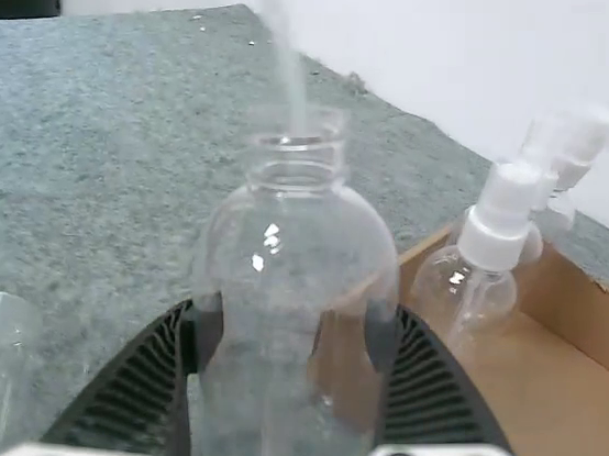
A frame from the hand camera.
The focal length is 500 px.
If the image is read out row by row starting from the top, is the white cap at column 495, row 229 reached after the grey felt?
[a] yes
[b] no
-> a
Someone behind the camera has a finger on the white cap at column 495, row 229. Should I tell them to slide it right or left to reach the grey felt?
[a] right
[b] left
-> b
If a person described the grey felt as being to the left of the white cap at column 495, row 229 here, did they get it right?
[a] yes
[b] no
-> a
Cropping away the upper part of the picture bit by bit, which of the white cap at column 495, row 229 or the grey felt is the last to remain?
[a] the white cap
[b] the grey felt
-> a
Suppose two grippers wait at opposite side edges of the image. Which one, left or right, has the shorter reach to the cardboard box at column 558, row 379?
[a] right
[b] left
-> a
